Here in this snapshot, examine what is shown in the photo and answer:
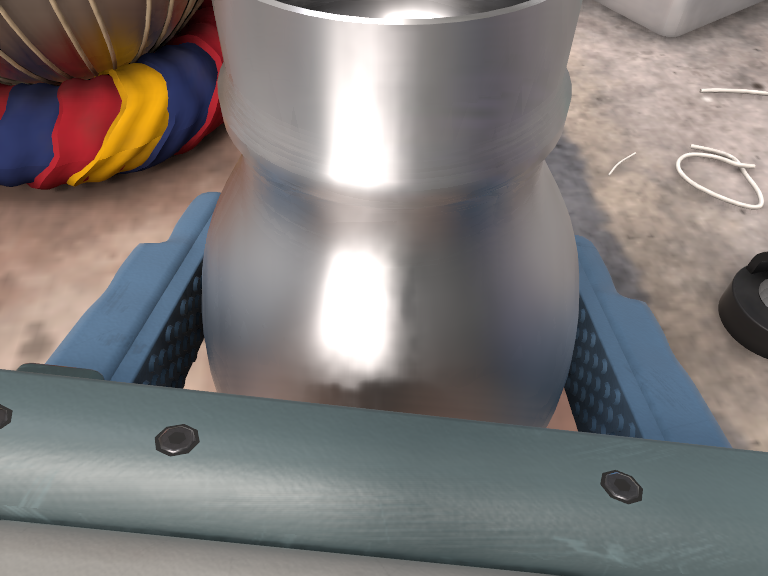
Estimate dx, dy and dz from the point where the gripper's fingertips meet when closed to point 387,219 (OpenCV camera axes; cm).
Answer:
(-0.2, 0.1, -7.9)

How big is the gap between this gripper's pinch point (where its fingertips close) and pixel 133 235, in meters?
0.276

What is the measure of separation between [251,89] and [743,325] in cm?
34.8

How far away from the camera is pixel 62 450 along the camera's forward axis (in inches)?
2.64

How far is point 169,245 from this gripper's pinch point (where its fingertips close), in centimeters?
5.7

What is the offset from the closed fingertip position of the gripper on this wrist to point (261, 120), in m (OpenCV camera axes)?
(-0.018, -0.011, -0.082)

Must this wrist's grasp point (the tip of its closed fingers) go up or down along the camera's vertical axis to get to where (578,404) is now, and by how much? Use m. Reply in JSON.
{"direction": "down", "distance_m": 0.034}

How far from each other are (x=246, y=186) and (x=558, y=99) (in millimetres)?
48

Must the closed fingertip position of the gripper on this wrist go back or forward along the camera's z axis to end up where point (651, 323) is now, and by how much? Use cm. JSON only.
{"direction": "back", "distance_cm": 3.7}

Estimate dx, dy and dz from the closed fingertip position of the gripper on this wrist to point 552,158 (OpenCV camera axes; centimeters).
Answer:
(12.1, -8.5, 29.9)

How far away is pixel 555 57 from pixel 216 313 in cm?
6.8

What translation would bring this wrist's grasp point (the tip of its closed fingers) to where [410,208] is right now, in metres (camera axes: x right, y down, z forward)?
(0.001, 0.000, -0.081)

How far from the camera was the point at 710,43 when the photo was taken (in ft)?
1.891

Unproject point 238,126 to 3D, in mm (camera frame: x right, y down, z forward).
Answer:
(-19, -22, 84)

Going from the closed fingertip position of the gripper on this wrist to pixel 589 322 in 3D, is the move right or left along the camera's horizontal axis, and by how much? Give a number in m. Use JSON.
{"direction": "right", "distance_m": 0.039}

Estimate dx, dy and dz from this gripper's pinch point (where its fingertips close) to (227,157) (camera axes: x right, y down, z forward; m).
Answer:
(-0.112, -0.081, 0.277)

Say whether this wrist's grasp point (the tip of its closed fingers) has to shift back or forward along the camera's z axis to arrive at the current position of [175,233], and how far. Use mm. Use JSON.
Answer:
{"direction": "back", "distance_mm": 26}

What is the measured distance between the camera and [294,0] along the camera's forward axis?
10.4 cm

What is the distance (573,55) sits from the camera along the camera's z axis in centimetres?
55.8

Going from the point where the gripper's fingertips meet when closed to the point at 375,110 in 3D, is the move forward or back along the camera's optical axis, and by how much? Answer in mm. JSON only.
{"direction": "back", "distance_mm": 91}
